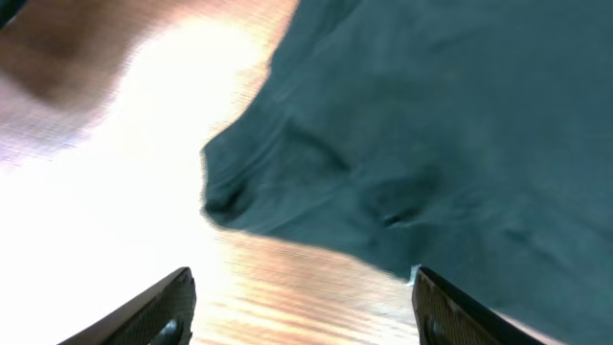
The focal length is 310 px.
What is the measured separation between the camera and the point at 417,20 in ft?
0.551

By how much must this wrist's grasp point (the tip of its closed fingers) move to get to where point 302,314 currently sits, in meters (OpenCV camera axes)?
(-0.002, 0.056, 0.102)

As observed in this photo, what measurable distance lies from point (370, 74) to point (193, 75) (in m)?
0.094

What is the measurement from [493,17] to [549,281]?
0.179 m

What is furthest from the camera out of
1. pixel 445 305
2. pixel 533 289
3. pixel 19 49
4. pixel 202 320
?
pixel 533 289

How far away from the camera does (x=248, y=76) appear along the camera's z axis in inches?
6.46

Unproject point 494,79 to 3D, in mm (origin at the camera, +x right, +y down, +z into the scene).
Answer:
(109, -55, 180)

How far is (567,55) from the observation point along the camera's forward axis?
18.2cm

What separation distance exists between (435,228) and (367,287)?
57mm

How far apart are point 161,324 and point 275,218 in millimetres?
109

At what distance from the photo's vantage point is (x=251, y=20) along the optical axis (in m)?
0.159

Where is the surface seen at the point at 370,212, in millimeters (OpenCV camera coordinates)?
(38, 23, 188)

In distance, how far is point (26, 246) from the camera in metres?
0.169

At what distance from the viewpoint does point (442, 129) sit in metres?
0.183

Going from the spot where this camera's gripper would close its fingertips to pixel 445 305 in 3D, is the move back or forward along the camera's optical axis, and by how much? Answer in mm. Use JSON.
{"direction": "back", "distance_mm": 20}

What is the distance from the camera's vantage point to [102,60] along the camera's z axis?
0.155 m

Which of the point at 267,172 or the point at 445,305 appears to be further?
the point at 267,172

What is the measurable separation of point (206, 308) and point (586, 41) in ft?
0.908

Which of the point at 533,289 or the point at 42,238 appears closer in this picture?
the point at 42,238

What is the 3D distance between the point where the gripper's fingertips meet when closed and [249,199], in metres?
0.090

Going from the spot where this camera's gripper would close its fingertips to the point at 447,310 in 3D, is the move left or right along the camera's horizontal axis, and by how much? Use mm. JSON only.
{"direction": "right", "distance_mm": 35}

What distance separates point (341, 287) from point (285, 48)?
0.476 ft

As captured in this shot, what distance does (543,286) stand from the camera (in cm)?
21.4

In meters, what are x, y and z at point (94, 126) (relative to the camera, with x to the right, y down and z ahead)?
(-0.111, -0.025, 0.160)

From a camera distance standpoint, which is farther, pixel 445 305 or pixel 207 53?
pixel 207 53

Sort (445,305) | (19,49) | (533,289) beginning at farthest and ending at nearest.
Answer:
(533,289)
(19,49)
(445,305)

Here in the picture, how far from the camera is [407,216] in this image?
191 mm
